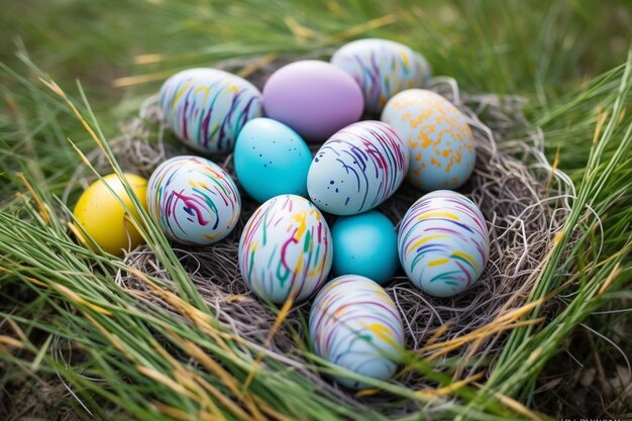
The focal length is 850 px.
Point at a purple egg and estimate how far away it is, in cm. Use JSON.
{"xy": [313, 99], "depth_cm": 47.1}
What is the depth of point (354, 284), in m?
0.414
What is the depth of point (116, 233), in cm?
45.4
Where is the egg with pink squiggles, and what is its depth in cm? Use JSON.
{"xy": [285, 249], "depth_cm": 40.9}
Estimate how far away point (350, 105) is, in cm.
47.9
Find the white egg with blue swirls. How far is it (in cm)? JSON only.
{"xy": [357, 169], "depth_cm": 43.2}
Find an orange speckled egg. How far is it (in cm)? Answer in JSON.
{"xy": [432, 138], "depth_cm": 46.5}
